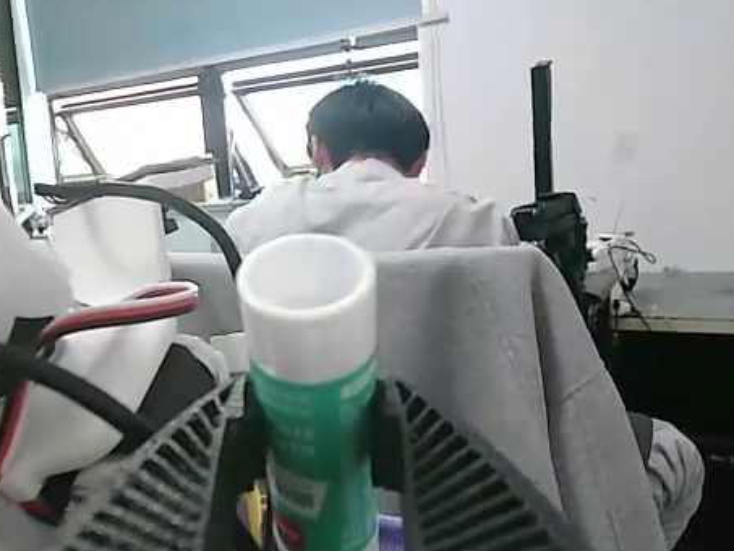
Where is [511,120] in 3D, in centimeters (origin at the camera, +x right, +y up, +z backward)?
(36.5, 39.2, -186.5)

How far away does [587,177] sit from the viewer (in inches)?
70.57

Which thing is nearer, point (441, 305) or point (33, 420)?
point (33, 420)

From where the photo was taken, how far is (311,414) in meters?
0.117

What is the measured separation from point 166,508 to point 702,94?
178.5 centimetres

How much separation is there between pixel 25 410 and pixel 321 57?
2041 mm

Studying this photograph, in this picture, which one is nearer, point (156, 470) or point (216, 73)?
point (156, 470)

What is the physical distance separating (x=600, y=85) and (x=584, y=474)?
1.334 metres

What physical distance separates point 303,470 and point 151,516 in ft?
0.114

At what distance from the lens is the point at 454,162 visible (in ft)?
6.416

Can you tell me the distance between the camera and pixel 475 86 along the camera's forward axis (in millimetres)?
1900

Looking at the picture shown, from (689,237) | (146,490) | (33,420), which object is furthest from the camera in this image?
(689,237)

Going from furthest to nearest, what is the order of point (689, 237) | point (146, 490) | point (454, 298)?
point (689, 237)
point (454, 298)
point (146, 490)

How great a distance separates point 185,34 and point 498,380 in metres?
2.003

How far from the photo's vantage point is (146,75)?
240.3 centimetres

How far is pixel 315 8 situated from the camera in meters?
2.073

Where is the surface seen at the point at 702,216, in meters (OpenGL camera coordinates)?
(0.760, 0.134, -1.683)

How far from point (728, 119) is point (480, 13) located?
0.642 metres

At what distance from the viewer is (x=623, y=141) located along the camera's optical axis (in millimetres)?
1743

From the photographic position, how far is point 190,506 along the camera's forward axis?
9.6cm

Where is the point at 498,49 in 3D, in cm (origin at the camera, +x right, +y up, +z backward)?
(33.0, 57.0, -185.6)

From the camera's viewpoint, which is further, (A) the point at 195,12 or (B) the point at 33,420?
(A) the point at 195,12

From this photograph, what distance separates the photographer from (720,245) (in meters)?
1.671
